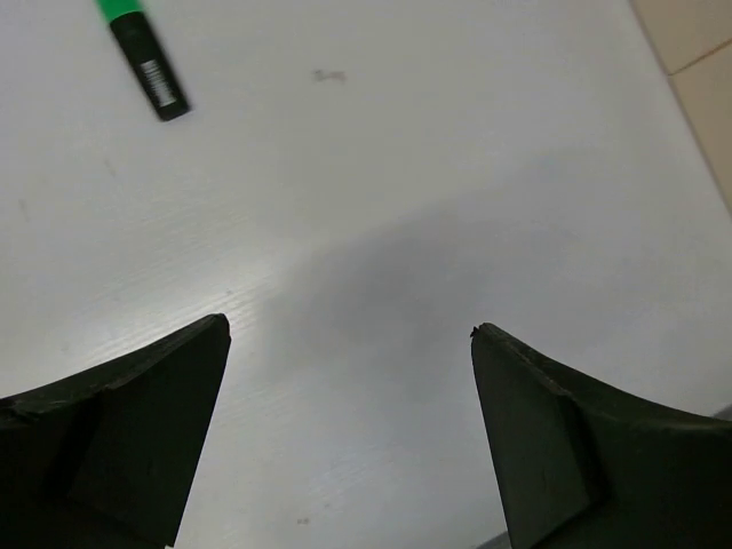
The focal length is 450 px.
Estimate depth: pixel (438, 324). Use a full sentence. In this image, the depth of pixel (438, 324) is roughly 35.1 cm.
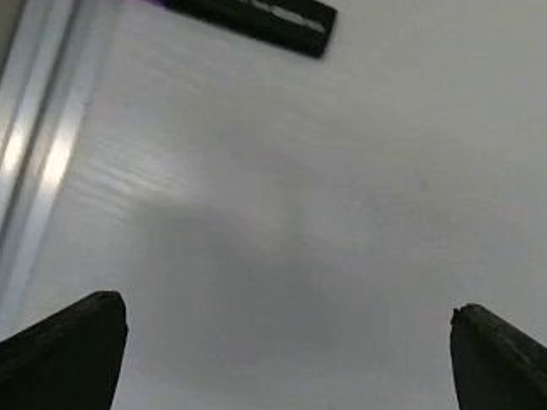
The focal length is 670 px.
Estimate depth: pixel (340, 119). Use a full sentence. In this image, the depth of pixel (340, 119) is roughly 31.0 cm.
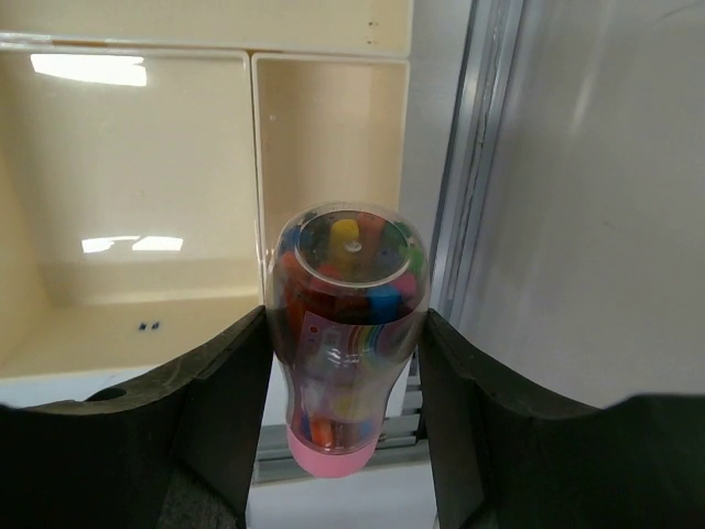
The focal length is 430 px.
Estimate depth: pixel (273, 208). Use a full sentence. In this image, the depth of pixel (273, 208) is roughly 28.9 cm.
